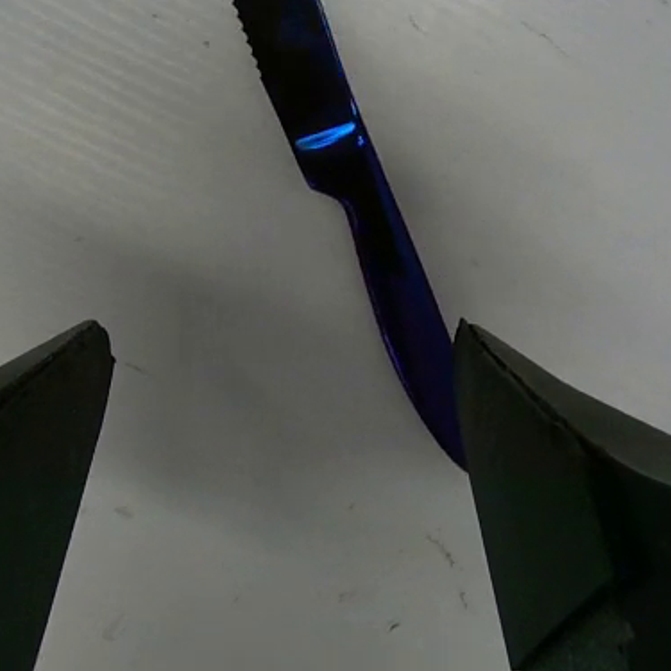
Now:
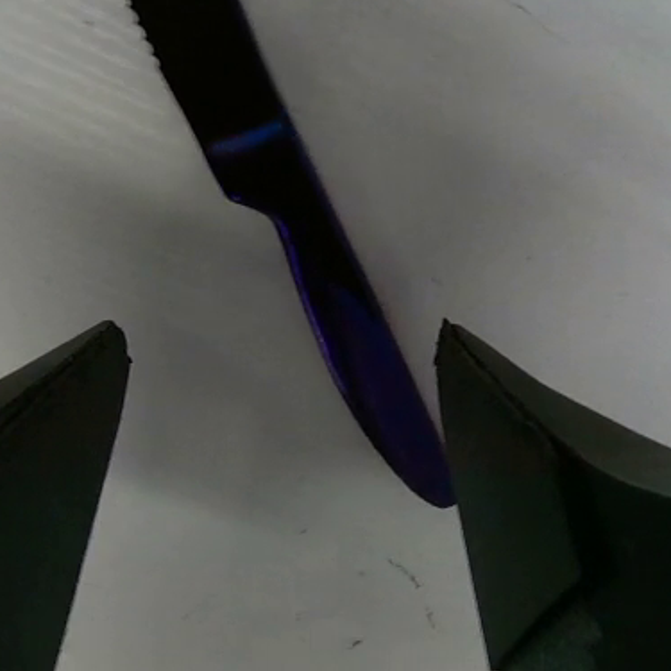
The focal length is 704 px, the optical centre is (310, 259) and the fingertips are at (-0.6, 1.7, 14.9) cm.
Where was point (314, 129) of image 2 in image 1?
[378, 131]
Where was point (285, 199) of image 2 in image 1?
[354, 188]
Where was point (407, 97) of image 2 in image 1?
[454, 106]
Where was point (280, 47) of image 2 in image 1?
[355, 63]
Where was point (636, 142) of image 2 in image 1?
[633, 145]
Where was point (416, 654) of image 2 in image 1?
[449, 638]
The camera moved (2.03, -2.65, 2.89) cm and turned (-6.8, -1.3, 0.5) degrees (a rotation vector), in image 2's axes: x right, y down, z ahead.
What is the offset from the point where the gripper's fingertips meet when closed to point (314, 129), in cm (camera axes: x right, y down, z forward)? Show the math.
Match in image 1: (378, 131)
Lens distortion: small
Corrected for the turn = (378, 131) rotated by (6.8, 1.3, -0.5) degrees = (395, 41)
Shift in y = 41 - 129 = -88 px
Pixels from centre = 41 - 259 = -218 px
Depth = (focal length * move down - pixels from centre * move ahead) / shift = (704 * (-2.65) - (-218) * 2.89) / (-88) = (-1865.6 - (-630.02)) / (-88) = -1235.58 / (-88) = 14.0 cm
Right of the camera = (x - centre x) * depth / focal length = (314 - 310) * 14.0 / 704 = 0.1 cm
Down from the camera = (y - centre y) * depth / focal length = (129 - 259) * 14.0 / 704 = -2.6 cm
Offset = (right, down, depth) - fingertips = (0.1, -2.6, 14.0) - (-0.6, 1.7, 14.9) = (0.7, -4.3, -0.9) cm
Would the fingertips close on that exact spot? no
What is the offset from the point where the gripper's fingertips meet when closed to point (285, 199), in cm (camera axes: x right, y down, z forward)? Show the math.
Match in image 1: (354, 188)
Lens distortion: small
Corrected for the turn = (354, 188) rotated by (6.8, 1.3, -0.5) degrees = (370, 102)
Shift in y = 102 - 199 = -97 px
Pixels from centre = 102 - 259 = -157 px
Depth = (focal length * move down - pixels from centre * move ahead) / shift = (704 * (-2.65) - (-157) * 2.89) / (-97) = (-1865.6 - (-453.73)) / (-97) = -1411.87 / (-97) = 14.6 cm
Right of the camera = (x - centre x) * depth / focal length = (285 - 310) * 14.6 / 704 = -0.5 cm
Down from the camera = (y - centre y) * depth / focal length = (199 - 259) * 14.6 / 704 = -1.2 cm
Offset = (right, down, depth) - fingertips = (-0.5, -1.2, 14.6) - (-0.6, 1.7, 14.9) = (0.1, -2.9, -0.3) cm
Would the fingertips close on that exact spot? no
